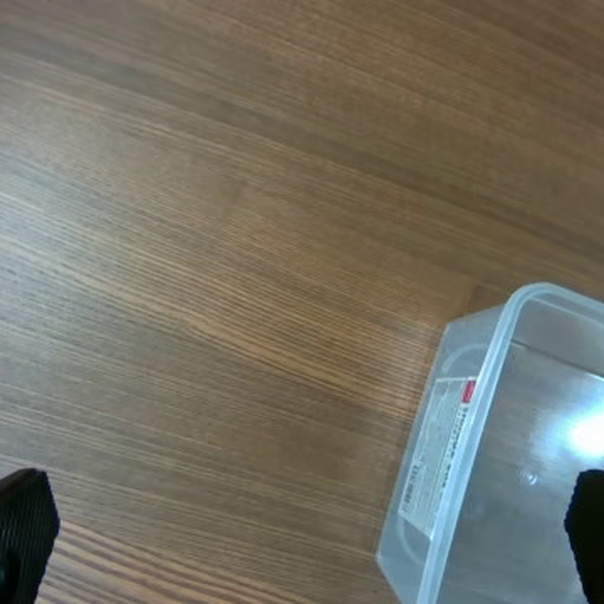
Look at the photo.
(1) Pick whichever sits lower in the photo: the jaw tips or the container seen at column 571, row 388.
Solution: the jaw tips
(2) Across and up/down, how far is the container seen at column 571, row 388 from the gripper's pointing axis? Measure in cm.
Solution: right: 17 cm / down: 14 cm
